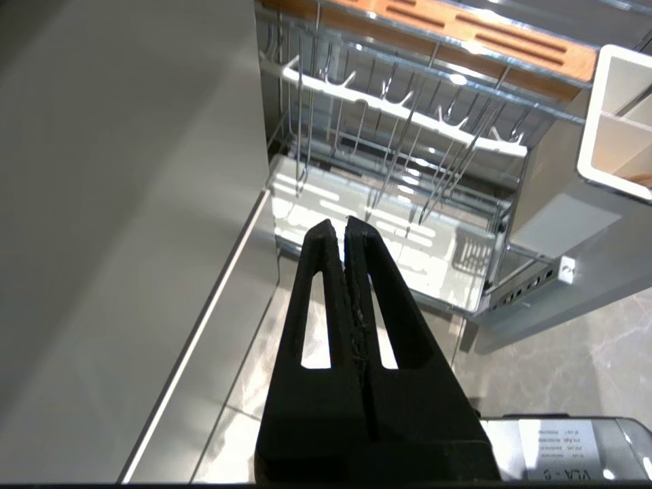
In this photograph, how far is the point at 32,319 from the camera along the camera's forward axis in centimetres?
19.4

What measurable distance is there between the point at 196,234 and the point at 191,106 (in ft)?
0.384

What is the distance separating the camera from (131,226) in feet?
0.829

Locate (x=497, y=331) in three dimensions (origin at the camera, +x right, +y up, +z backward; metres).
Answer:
(0.281, -0.144, -0.743)

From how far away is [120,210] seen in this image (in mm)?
235

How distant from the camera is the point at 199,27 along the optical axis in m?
0.249

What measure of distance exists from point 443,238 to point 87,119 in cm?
68.7

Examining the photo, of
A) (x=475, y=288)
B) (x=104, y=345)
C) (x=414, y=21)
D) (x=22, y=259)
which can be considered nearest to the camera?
(x=22, y=259)

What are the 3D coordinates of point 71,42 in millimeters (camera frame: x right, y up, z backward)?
(-96, 76, -161)

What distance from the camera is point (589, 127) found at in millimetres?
392

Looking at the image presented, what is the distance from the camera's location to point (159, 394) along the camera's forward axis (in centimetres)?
41.2

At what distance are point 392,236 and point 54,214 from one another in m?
0.650

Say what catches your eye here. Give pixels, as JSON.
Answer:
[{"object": "rack", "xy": [399, 128]}]

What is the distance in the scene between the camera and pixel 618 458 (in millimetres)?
599

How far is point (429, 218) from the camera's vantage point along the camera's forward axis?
2.654 feet

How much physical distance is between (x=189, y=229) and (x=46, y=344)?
0.148 metres

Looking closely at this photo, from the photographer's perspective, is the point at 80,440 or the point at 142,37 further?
the point at 80,440
